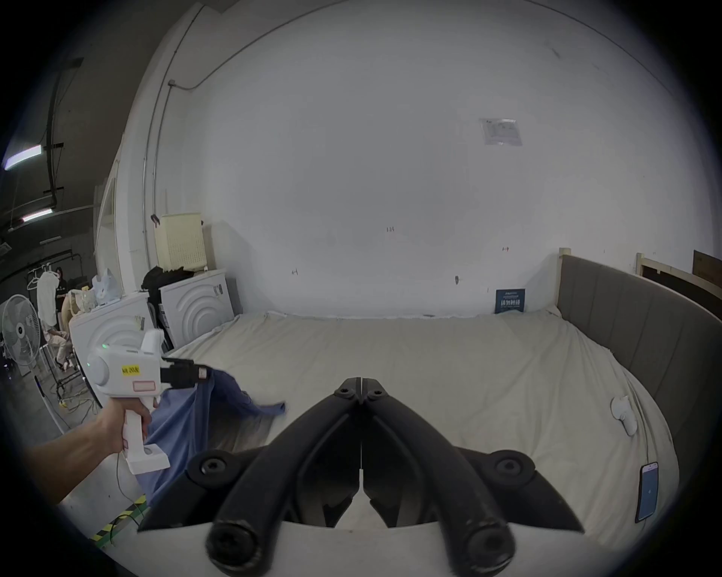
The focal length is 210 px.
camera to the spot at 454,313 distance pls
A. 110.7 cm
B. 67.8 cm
A.
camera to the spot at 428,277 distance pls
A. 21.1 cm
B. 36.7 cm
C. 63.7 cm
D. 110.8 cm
D.
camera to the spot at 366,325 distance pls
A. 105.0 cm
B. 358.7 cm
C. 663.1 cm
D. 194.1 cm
A.
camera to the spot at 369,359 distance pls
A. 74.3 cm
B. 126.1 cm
A.
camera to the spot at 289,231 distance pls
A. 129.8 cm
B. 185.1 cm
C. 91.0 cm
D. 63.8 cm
A.
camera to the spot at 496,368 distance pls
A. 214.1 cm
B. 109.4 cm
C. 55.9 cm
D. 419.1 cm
C.
